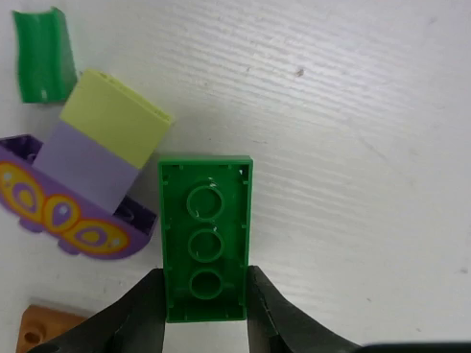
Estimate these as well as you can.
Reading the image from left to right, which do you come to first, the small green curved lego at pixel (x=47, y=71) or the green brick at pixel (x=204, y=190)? the small green curved lego
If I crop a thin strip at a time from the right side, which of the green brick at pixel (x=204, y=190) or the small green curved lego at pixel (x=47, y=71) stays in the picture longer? the small green curved lego
